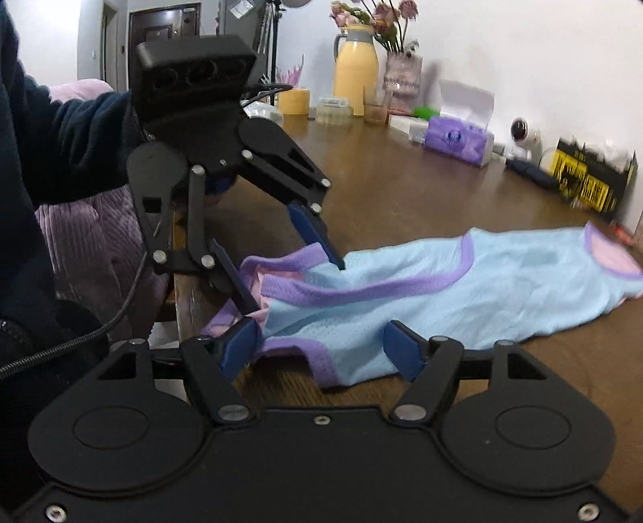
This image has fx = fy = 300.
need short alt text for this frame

Black grippers with blue fingertips handle a light blue garment with purple trim.

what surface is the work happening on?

It's a brown wooden tabletop.

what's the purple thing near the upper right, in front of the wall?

It's a purple tissue box with a white tissue sticking out.

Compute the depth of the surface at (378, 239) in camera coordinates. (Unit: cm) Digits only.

27.9

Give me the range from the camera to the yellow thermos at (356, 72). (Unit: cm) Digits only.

79.6

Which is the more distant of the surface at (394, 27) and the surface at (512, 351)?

surface at (394, 27)

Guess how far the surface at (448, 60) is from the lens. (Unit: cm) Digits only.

79.0

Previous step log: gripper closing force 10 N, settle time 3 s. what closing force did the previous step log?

The previous step logged a closing force of 10 N.

